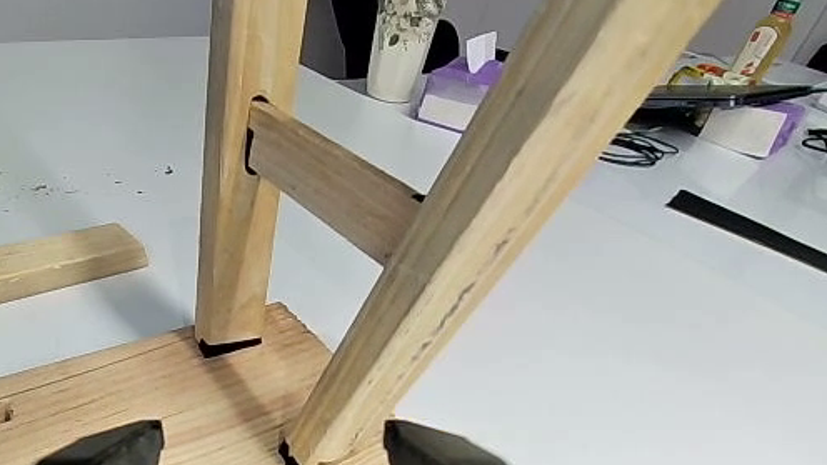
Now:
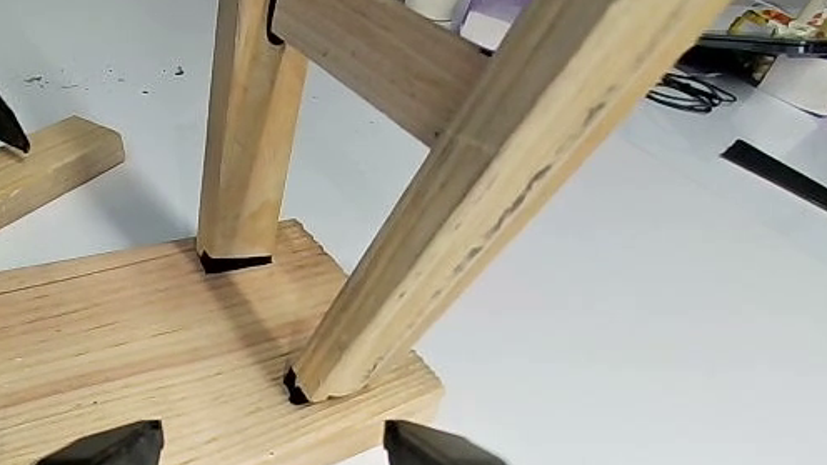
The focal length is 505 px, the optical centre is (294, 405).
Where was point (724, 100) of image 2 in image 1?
[667, 153]
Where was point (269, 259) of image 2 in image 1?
[259, 340]
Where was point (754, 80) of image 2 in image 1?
[696, 128]
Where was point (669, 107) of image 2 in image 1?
[616, 164]
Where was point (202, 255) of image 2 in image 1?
[200, 342]
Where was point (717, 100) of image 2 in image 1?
[660, 154]
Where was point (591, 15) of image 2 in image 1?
[484, 186]
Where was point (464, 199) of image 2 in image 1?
[410, 310]
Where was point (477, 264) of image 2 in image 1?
[429, 354]
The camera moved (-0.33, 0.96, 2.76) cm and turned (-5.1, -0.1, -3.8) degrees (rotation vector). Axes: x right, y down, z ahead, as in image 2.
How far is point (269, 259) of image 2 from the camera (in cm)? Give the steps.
Same point in image 1: (259, 340)
Lens distortion: small
Corrected for the turn = (259, 340) rotated by (5.1, 0.1, 3.8) degrees = (265, 291)
Shift in y = 291 − 259 = 32 px
Pixels from centre = 291 − 405 = -114 px
Depth = (focal length × move down − pixels from centre × move ahead) / shift = (505 × 0.96 − (-114) × 2.76) / 32 = (484.8 − (-314.64)) / 32 = 799.44 / 32 = 25.0 cm
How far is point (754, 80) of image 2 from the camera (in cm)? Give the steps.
Same point in image 1: (696, 128)
Lens distortion: too large to triangulate
Estimated depth ≈ 61.8 cm
